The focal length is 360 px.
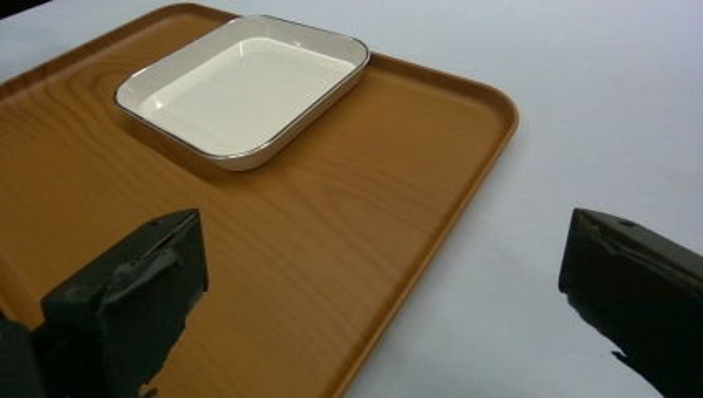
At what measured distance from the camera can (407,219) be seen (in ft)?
0.620

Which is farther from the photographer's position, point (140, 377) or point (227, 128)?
point (227, 128)

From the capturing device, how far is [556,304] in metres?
0.156

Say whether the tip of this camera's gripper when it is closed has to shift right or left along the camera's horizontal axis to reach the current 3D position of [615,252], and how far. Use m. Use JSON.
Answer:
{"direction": "right", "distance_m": 0.044}

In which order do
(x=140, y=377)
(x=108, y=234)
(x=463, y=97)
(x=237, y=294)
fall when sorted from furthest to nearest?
(x=463, y=97) > (x=108, y=234) > (x=237, y=294) > (x=140, y=377)

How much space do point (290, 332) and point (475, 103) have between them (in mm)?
184

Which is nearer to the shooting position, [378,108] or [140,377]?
[140,377]

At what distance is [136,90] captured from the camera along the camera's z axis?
273 mm

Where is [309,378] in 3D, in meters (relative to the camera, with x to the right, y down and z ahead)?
(-0.017, 0.073, 0.145)

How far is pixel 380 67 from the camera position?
0.275m

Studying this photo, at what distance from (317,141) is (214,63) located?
0.472 ft

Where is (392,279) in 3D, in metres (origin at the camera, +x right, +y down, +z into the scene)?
(0.019, 0.038, 0.168)

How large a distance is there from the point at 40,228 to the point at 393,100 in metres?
0.234

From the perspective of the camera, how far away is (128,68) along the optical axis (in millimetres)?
321

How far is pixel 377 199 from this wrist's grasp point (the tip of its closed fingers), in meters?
0.087

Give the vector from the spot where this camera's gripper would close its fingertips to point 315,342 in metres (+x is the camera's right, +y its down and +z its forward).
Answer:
(-0.024, 0.055, 0.041)

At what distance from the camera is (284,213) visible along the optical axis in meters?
0.200

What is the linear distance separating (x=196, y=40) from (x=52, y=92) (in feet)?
0.445

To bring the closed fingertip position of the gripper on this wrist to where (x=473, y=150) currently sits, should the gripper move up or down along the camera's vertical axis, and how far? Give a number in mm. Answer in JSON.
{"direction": "up", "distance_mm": 36}

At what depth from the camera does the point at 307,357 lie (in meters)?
0.150

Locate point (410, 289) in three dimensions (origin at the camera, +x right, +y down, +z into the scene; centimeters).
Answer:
(2.6, 4.0, 15.8)

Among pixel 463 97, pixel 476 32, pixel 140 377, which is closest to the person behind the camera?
pixel 140 377

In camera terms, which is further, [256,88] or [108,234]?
[256,88]

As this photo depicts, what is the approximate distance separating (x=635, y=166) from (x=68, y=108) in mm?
401

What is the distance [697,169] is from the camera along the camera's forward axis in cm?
19.4

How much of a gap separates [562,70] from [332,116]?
172 mm

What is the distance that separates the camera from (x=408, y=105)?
0.248m
